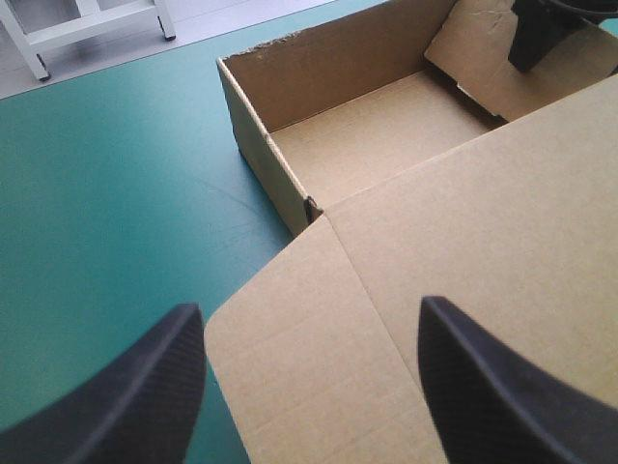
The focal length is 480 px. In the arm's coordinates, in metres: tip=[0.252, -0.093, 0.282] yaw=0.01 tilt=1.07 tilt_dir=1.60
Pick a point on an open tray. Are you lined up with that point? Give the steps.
Open tray: at (377, 135)
Going straight down, the gripper lands at: (326, 446)
Offset right in the image ≈ 0.062 m
Offset up in the image ≈ 0.299 m
Image right, in the arm's axes = (cos(yaw), sin(yaw)) = (cos(0.01), sin(0.01)) = (1.000, 0.010)
Image up, in the arm's axes = (-sin(yaw), cos(yaw)) = (-0.010, 1.000)
Move = offset right × image right + offset up × image up = 0.062 × (1.000, 0.010) + 0.299 × (-0.010, 1.000) = (0.059, 0.300) m
Goal = tip + move = (0.252, -0.093) + (0.059, 0.300) = (0.311, 0.207) m
Length of the move = √(0.059² + 0.300²) = 0.306 m
Lined up (within 0.02 m)? 0.306 ≥ 0.02, so no
